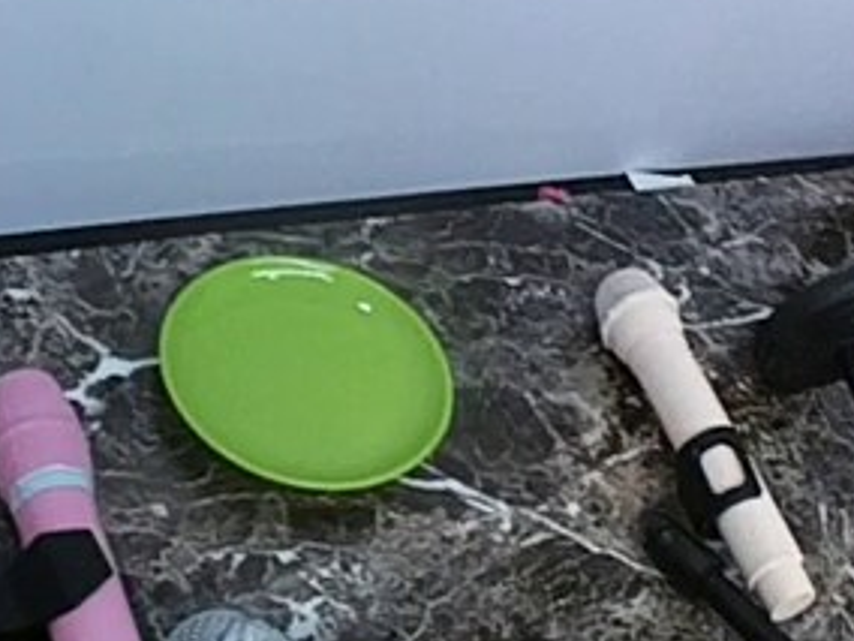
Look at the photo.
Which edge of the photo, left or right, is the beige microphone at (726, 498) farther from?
left

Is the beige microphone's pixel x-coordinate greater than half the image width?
yes

